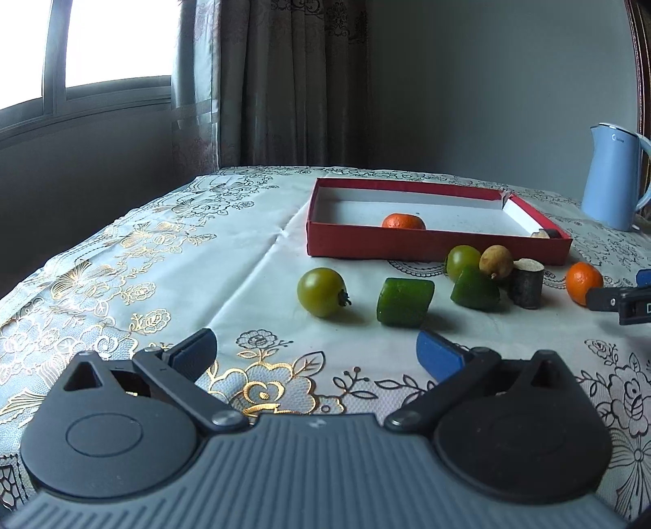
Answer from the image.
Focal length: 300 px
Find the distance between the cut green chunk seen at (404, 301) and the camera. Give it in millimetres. approximately 189 mm
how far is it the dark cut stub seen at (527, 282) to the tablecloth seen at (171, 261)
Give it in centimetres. approximately 32.7 cm
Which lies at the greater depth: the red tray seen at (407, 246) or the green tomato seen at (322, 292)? the red tray
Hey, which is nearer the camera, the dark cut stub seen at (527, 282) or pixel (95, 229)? the dark cut stub seen at (527, 282)
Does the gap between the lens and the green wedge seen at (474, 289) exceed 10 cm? yep
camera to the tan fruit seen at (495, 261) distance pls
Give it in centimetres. approximately 20.9 cm
